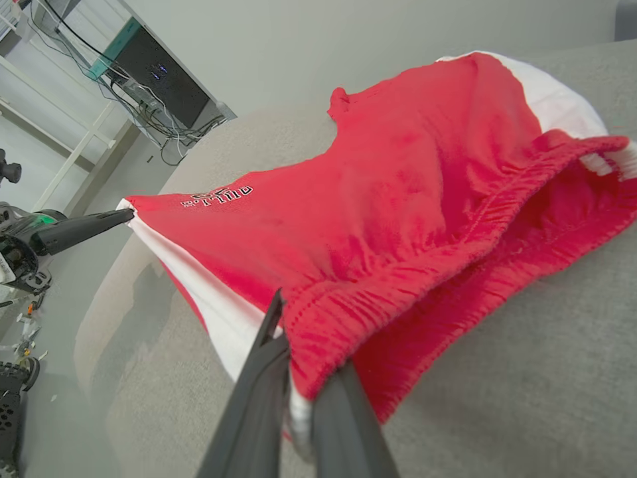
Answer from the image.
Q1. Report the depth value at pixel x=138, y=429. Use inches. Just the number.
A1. 10.9

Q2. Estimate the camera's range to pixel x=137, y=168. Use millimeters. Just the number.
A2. 1838

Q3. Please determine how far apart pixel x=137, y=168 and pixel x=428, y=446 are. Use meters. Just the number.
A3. 2.077

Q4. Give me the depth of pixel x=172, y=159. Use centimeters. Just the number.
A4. 159.7

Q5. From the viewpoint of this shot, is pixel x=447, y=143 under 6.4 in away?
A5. no

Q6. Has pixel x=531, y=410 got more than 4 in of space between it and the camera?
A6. yes

